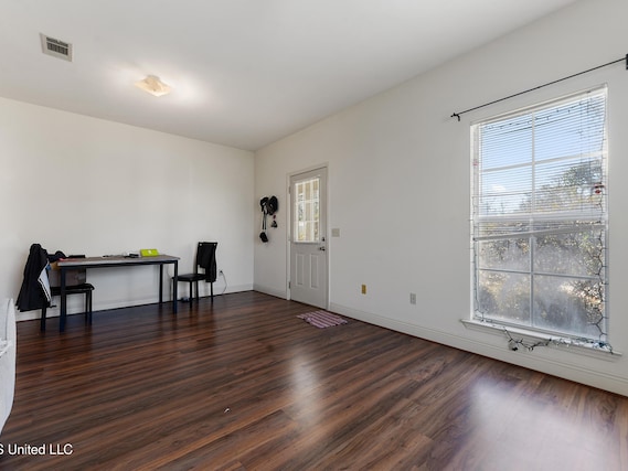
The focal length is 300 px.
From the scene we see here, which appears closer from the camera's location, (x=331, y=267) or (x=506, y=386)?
(x=506, y=386)

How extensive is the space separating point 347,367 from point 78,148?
15.2ft

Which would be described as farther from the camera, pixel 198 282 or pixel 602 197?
pixel 198 282

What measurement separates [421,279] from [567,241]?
130 centimetres

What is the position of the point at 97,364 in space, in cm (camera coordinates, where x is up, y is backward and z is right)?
(-108, -262, -180)

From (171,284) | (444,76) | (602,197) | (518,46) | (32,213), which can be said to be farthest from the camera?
(171,284)

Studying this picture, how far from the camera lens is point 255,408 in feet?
6.23

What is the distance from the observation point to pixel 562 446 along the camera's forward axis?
1.49 metres

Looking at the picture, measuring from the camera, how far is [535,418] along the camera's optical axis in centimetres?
172

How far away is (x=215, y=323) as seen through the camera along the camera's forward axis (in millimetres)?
3760

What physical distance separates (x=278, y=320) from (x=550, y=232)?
3.01 meters

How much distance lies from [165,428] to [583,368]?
9.19 feet

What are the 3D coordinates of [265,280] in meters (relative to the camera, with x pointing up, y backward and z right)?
(-0.85, -5.69, -0.89)

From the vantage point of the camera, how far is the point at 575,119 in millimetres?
2161

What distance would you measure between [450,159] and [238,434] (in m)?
2.80

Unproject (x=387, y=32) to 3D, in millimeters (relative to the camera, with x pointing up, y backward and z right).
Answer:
(1704, -2498, 626)

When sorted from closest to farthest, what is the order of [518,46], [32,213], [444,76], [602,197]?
[602,197], [518,46], [444,76], [32,213]

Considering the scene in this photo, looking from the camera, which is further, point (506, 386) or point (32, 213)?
point (32, 213)

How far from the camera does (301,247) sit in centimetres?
485

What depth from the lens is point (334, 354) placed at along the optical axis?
273cm

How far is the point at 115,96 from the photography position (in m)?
3.75

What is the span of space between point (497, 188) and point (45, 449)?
11.4ft

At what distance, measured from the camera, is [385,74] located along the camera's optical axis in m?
3.15
